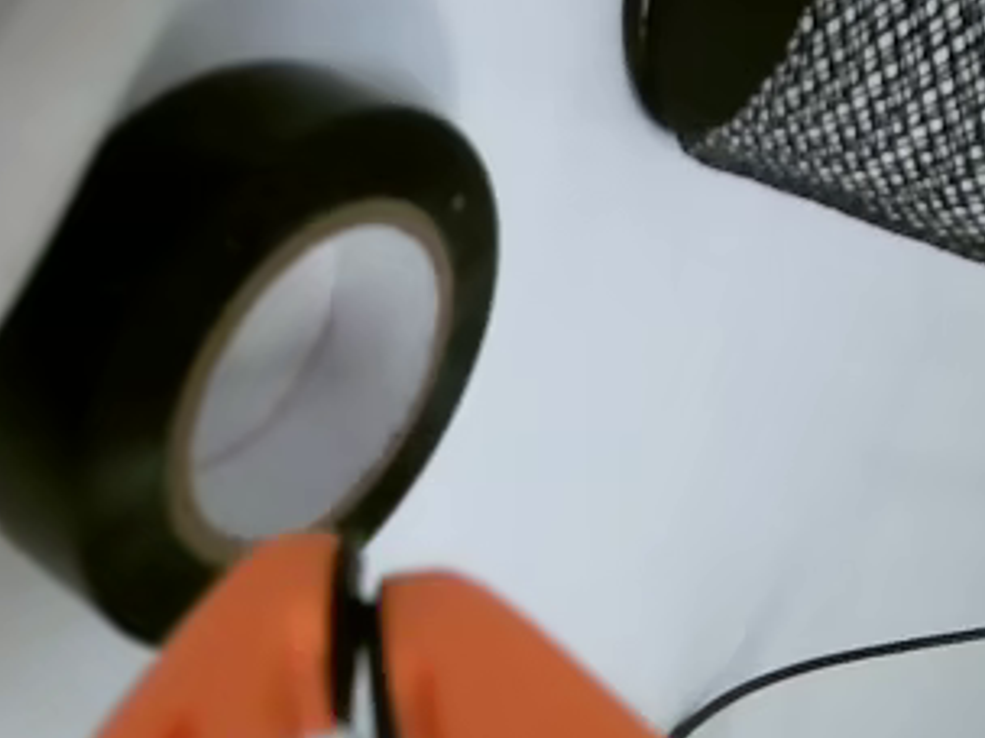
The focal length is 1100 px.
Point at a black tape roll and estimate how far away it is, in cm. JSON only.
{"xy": [264, 169], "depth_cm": 9.9}
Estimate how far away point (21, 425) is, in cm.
9.7
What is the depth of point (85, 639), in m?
0.127
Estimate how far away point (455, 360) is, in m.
0.139
